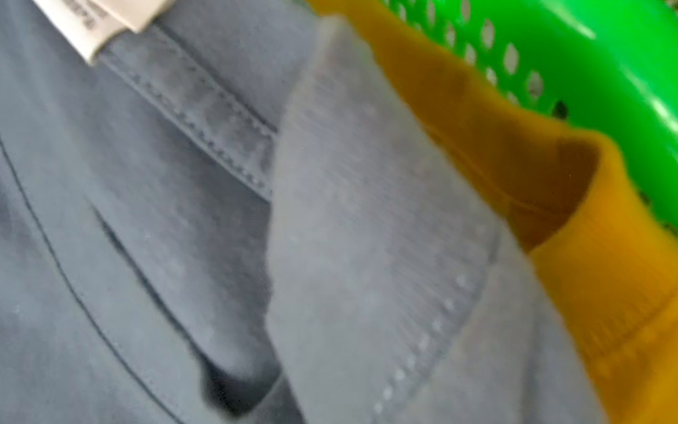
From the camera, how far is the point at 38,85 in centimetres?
10.3

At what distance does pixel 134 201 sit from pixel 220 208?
0.048 feet

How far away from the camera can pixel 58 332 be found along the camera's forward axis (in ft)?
0.39

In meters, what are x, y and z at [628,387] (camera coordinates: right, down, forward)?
(0.045, 0.025, 0.076)

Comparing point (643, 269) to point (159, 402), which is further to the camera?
point (159, 402)

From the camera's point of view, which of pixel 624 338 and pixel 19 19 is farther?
pixel 19 19

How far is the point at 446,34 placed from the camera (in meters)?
0.12

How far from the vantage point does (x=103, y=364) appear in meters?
0.11

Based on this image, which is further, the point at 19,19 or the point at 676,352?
the point at 19,19

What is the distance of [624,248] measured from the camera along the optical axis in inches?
3.11

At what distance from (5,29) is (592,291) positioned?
0.12m

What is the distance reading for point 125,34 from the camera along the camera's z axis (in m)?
0.09

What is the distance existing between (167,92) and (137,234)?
0.02 meters

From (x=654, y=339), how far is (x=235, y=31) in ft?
0.27

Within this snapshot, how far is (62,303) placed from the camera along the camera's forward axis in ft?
0.38

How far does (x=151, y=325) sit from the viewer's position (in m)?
0.10

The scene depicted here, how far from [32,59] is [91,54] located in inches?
0.64

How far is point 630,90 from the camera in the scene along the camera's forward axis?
0.08 metres

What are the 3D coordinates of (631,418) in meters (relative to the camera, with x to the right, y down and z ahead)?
(0.045, 0.030, 0.075)

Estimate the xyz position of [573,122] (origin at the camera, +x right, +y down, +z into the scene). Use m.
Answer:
(0.046, -0.016, 0.099)

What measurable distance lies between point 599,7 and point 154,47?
0.244ft
